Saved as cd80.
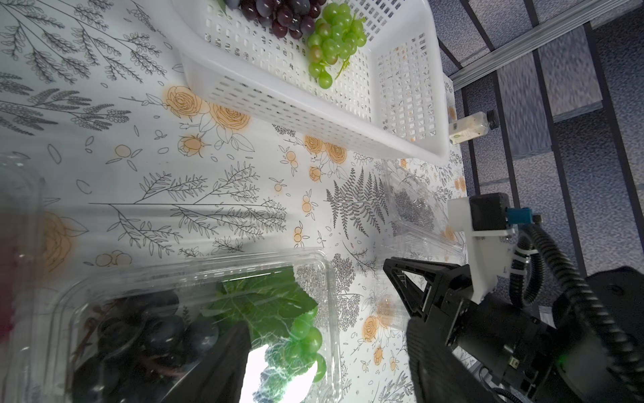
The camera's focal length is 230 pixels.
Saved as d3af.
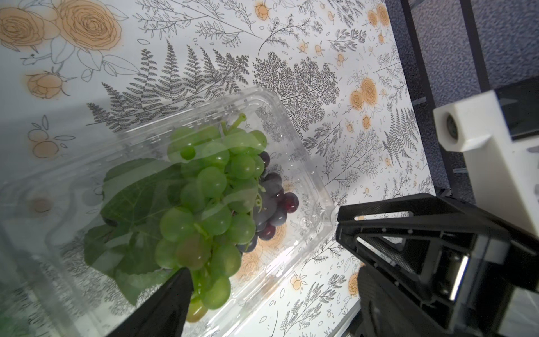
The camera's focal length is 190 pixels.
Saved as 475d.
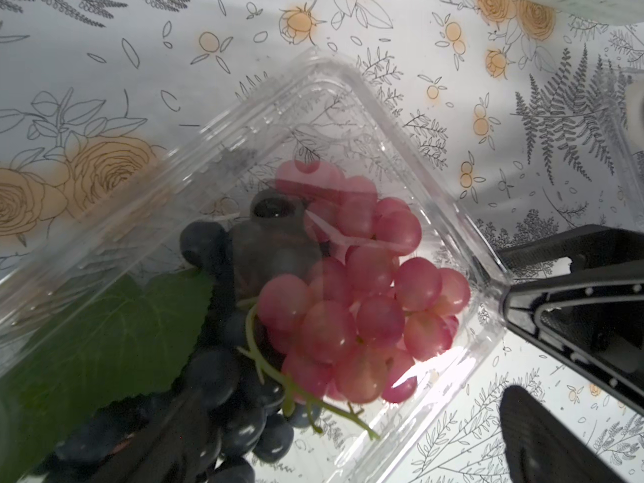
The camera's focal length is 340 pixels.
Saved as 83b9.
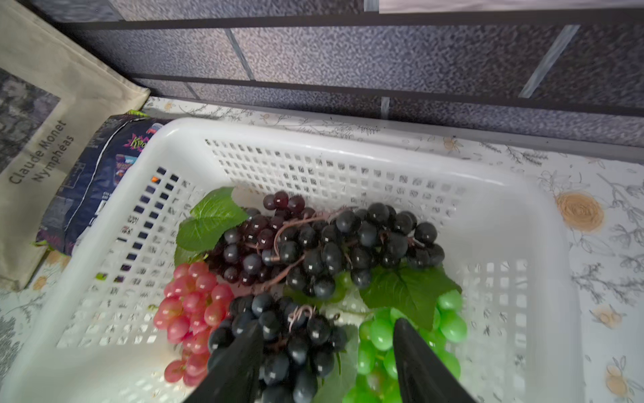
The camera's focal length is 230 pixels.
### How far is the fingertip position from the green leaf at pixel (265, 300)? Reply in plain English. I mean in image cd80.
Distance from the claw tips to the green leaf at pixel (265, 300) is estimated at 92 millimeters.

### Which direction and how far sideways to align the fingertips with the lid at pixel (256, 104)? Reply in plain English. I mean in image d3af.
The off-center distance of the lid at pixel (256, 104) from the gripper centerline is 18 millimeters left.

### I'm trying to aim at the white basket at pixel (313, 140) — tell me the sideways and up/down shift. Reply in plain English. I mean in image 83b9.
To aim the arm at the white basket at pixel (313, 140), jog it 11 millimeters left and 46 millimeters up.

